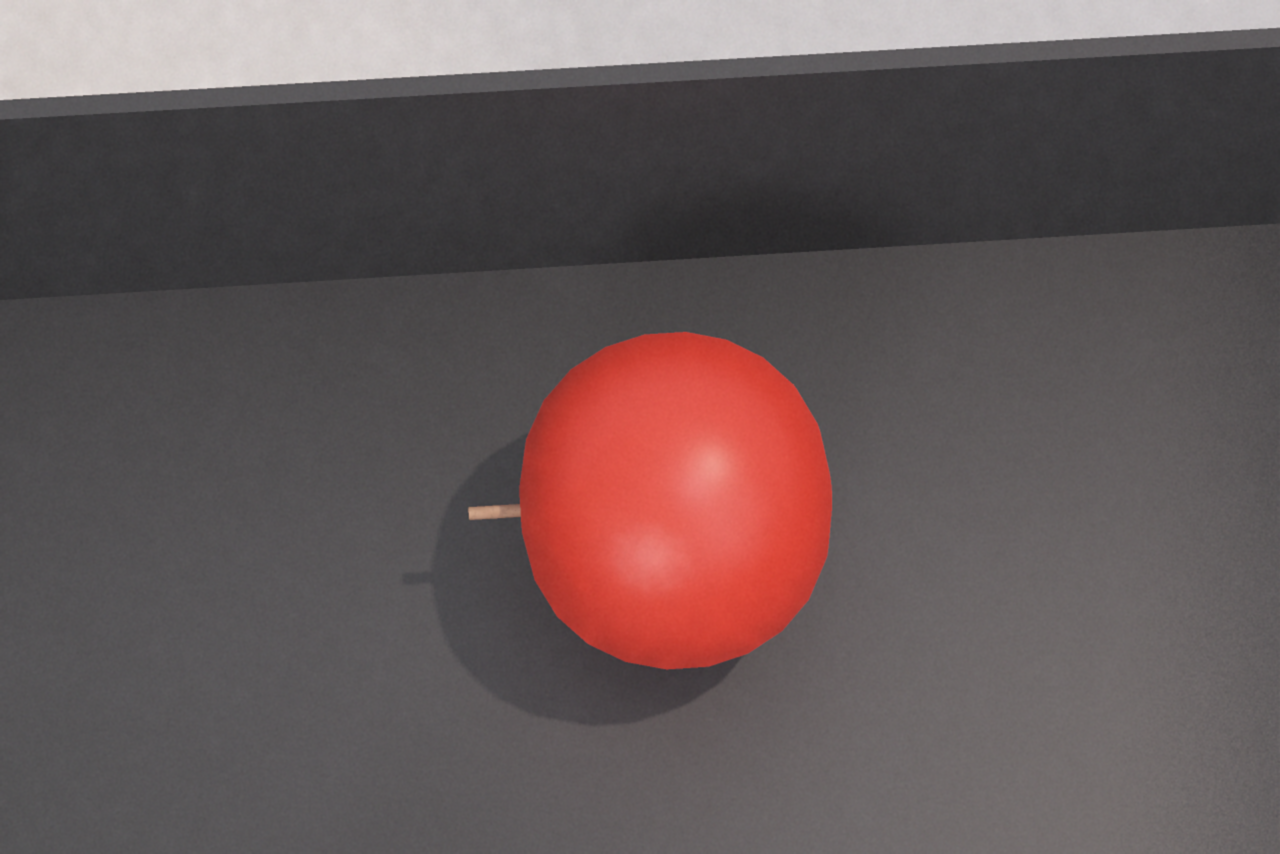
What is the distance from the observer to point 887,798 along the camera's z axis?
402 millimetres

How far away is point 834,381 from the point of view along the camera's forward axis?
1.440ft

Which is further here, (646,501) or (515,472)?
(515,472)

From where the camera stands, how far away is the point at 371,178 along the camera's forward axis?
16.13 inches

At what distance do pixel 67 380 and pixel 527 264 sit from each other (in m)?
0.10

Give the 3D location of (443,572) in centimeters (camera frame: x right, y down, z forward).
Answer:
(-4.1, 3.1, 42.1)

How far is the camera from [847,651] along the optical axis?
0.41 metres

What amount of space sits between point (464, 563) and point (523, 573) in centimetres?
1.3

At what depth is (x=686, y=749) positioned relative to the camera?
406mm

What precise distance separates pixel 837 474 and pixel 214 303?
0.470ft

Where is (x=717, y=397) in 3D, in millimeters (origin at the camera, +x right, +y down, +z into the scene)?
(14, -5, 367)

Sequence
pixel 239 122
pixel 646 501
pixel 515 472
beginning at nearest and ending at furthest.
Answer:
pixel 646 501 → pixel 239 122 → pixel 515 472

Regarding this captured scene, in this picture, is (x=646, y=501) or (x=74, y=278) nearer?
(x=646, y=501)

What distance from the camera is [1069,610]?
0.42 metres

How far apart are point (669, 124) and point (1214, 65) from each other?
0.353 ft

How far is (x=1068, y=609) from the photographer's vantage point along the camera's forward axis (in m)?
0.42

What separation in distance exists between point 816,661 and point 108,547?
0.15 metres

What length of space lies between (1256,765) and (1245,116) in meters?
0.13

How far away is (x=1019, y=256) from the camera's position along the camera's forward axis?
0.45 meters

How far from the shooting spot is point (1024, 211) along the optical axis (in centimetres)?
44.2

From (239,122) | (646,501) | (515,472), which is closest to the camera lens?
(646,501)

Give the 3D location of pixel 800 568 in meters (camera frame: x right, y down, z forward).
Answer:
(0.030, 0.026, 0.373)
